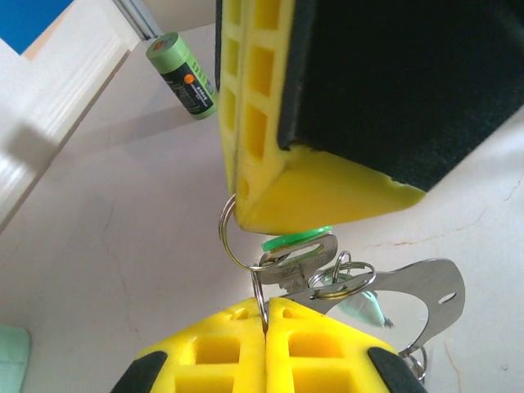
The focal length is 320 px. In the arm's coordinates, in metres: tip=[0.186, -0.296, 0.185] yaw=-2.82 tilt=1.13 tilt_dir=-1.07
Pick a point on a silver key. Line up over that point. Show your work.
Silver key: at (288, 268)
Going straight down, the gripper lands at: (357, 386)
Gap right in the image ≈ 0.007 m, after correcting for the viewing angle (in raw pixels, the point is left of the landing spot)
Gap up in the image ≈ 0.015 m
Image right, in the arm's axes = (cos(yaw), sin(yaw)) = (cos(-2.82), sin(-2.82)) = (-0.949, -0.316)
Image up, in the arm's axes = (-sin(yaw), cos(yaw)) = (0.316, -0.949)
Move = gap right × image right + gap up × image up = 0.007 × (-0.949, -0.316) + 0.015 × (0.316, -0.949) = (-0.002, -0.016) m
Target = tip + move = (0.186, -0.296) + (-0.002, -0.016) = (0.184, -0.312) m
Length of the move = √((-0.002)² + (-0.016)²) = 0.016 m
Lined up to begin with (within 0.02 m)? 0.016 < 0.02, so yes
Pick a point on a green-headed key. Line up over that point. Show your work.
Green-headed key: at (296, 242)
Going straight down, the gripper lands at: (357, 386)
Gap right in the image ≈ 0.012 m, after correcting for the viewing angle (in raw pixels, the point is left of the landing spot)
Gap up in the image ≈ 0.018 m
Image right, in the arm's axes = (cos(yaw), sin(yaw)) = (cos(-2.82), sin(-2.82)) = (-0.949, -0.316)
Image up, in the arm's axes = (-sin(yaw), cos(yaw)) = (0.316, -0.949)
Move = gap right × image right + gap up × image up = 0.012 × (-0.949, -0.316) + 0.018 × (0.316, -0.949) = (-0.006, -0.021) m
Target = tip + move = (0.186, -0.296) + (-0.006, -0.021) = (0.180, -0.317) m
Length of the move = √((-0.006)² + (-0.021)²) = 0.022 m
Lined up to begin with (within 0.02 m)? 0.022 ≥ 0.02, so no
